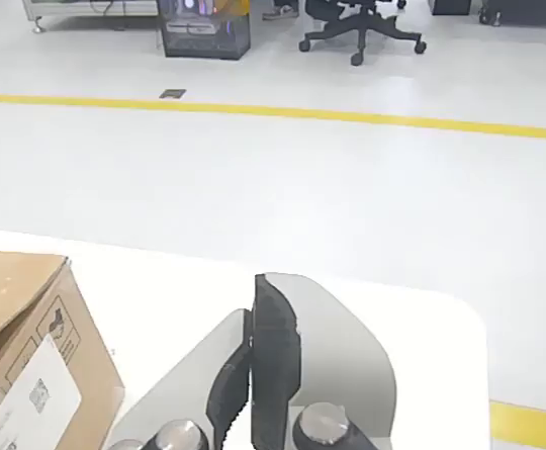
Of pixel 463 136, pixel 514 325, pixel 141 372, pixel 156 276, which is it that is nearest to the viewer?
pixel 141 372

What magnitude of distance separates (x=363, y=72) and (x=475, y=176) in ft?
3.365

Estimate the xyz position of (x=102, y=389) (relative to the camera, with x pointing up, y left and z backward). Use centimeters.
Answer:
(-13.4, 14.1, -37.4)

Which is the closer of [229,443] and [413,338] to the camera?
[229,443]

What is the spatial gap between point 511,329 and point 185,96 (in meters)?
1.861

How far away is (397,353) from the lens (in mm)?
453

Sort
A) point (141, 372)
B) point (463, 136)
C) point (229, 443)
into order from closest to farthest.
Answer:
point (229, 443), point (141, 372), point (463, 136)

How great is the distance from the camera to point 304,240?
1.586 meters

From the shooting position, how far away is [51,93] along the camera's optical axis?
2614 millimetres

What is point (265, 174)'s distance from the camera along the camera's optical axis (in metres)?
1.907

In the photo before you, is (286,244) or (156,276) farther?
(286,244)

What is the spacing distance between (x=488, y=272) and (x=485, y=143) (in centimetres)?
78.2

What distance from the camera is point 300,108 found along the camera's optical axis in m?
2.337

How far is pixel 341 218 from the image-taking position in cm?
167.2

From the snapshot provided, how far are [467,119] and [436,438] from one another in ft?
6.695

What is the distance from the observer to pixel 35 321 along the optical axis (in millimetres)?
301

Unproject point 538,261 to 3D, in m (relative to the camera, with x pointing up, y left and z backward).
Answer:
(-0.111, -0.797, -1.468)

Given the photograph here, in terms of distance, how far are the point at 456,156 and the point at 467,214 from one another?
1.277 ft

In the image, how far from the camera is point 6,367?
0.911 feet

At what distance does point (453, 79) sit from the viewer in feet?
8.285

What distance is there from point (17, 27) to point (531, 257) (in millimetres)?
3599

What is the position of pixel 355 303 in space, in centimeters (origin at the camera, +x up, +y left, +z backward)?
(-8.4, -8.4, -50.6)

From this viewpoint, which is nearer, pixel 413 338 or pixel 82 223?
pixel 413 338
